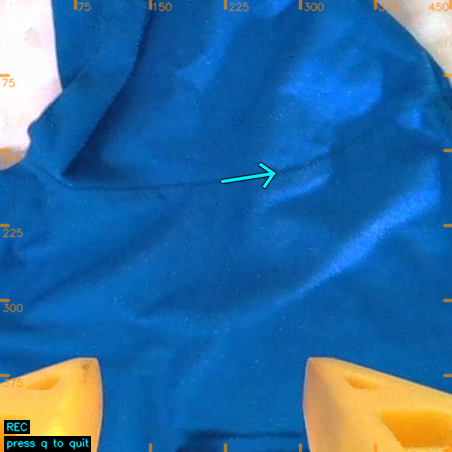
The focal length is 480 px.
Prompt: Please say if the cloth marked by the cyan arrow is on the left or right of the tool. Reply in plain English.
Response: I'm going with right.

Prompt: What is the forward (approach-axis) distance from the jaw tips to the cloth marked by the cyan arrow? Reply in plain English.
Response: 13.2 centimeters ahead.

